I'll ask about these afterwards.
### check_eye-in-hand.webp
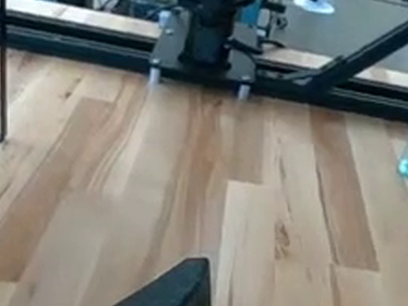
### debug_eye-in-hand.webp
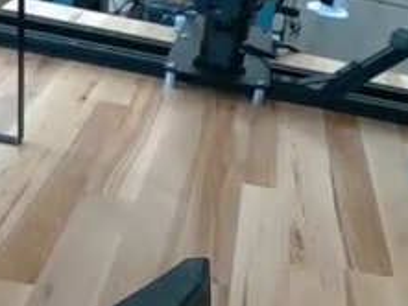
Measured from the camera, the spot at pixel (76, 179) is 21.1 inches away.
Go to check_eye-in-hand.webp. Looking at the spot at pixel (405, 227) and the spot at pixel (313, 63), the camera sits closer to the spot at pixel (405, 227).
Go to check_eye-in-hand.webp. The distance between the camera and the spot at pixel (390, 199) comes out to 22.7 inches.
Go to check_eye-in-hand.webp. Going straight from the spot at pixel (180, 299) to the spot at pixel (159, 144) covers 20.6 inches.
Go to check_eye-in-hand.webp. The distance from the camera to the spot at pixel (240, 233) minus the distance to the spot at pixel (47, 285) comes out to 3.0 inches.
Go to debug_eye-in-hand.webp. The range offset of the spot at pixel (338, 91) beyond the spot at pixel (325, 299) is 11.5 inches.
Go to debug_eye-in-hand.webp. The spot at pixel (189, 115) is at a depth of 26.4 inches.
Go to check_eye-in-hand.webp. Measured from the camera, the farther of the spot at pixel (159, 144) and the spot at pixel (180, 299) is the spot at pixel (159, 144).
